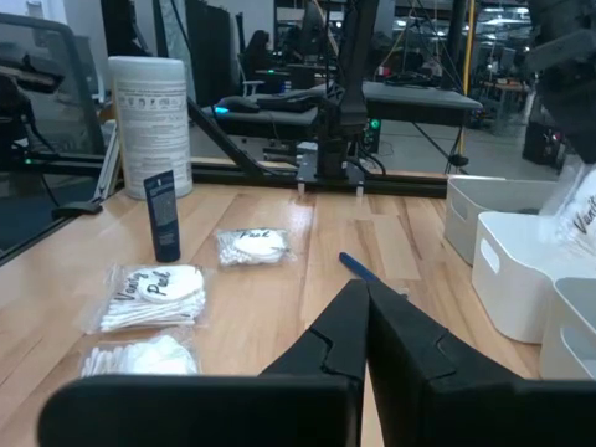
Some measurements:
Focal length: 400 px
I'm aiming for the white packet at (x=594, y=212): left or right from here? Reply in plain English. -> The side of the gripper that the white packet at (x=594, y=212) is on is the right.
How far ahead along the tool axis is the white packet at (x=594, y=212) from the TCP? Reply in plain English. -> Projected onto the approach axis, the distance from the fingertips to the white packet at (x=594, y=212) comes to 266 mm.
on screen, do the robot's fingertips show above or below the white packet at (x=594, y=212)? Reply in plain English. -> In the camera image, the robot's fingertips are below the white packet at (x=594, y=212).
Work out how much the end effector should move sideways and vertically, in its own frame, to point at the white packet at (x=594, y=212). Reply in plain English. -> To line the gripper up with the white packet at (x=594, y=212) in its own frame, it should move 238 mm to the right and 66 mm down.
